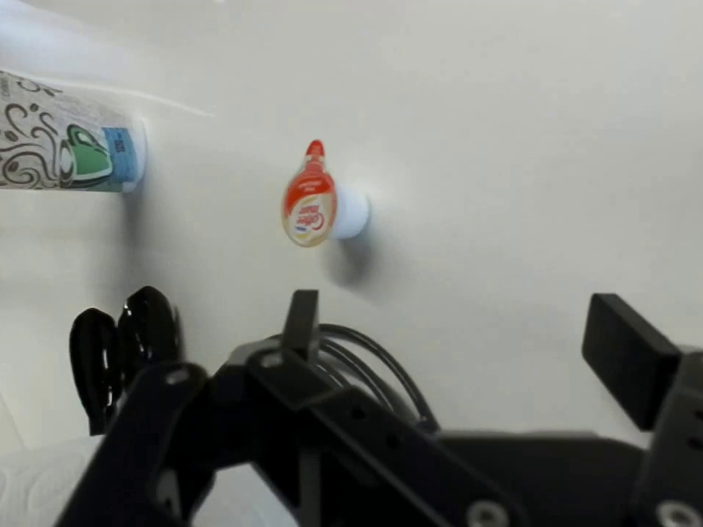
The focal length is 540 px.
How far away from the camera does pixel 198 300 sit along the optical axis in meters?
0.367

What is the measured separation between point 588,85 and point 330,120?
0.432 ft

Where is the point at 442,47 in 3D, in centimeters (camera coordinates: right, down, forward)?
(3.9, -9.3, 23.0)

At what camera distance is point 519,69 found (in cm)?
20.5

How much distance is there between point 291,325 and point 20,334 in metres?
0.665

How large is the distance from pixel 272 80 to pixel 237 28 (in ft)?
0.188

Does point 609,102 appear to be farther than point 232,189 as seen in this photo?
No

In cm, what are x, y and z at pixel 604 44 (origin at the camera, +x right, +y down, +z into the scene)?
(8.6, -7.4, 18.3)

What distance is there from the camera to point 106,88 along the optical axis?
0.496 meters

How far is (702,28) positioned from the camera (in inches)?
6.39

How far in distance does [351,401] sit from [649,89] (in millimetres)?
146

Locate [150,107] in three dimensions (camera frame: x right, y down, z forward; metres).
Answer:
(-0.161, -0.125, 0.430)

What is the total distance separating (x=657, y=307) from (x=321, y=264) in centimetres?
15.8

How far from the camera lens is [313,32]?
0.291 meters

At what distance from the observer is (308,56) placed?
29.4cm

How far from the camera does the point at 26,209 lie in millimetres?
671

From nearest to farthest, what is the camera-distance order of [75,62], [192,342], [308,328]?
[308,328], [192,342], [75,62]

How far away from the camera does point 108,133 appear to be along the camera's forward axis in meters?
0.407

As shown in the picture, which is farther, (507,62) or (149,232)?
(149,232)

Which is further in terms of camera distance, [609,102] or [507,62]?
[507,62]

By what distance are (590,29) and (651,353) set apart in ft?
0.386

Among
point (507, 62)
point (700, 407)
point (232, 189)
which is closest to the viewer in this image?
point (700, 407)

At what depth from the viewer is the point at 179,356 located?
1.258 feet
